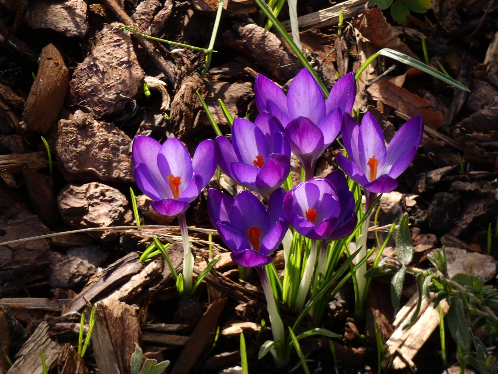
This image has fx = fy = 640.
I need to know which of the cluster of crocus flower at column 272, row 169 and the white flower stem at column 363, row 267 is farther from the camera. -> The white flower stem is deeper.
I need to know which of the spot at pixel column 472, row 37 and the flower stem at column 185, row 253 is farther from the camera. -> The spot at pixel column 472, row 37 is deeper.
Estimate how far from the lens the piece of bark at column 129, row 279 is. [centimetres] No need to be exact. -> 36 centimetres or so.
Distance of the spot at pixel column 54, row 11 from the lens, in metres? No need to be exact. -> I'd estimate 0.41 metres.
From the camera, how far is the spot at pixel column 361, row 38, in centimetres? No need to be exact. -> 45 centimetres.
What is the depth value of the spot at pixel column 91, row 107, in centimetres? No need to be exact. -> It's roughly 40 centimetres from the lens.
